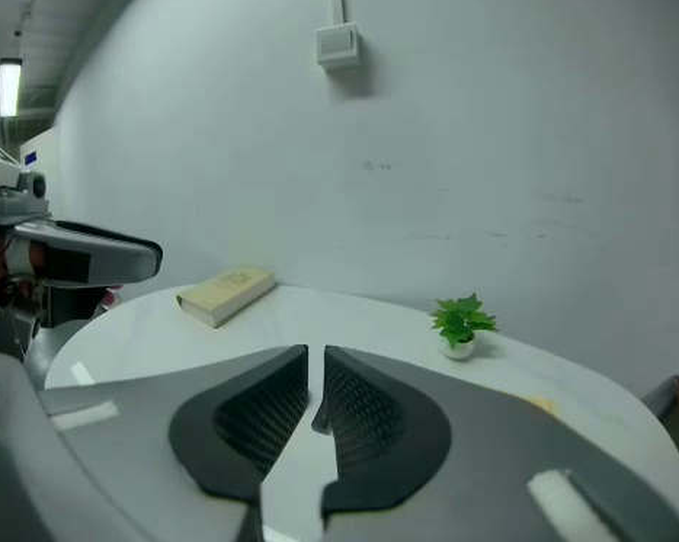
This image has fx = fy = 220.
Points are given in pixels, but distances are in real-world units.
- distance from pixel [346, 366] to pixel [166, 76]: 1028 millimeters
- pixel [367, 259] ↔ pixel [323, 336] distance: 210 millimeters
- point-to-point distance pixel [329, 86]–pixel [165, 266]: 975 millimeters
- farther one between pixel [346, 366] and pixel [323, 336]: pixel [323, 336]
- pixel [166, 76] depth: 463 millimeters
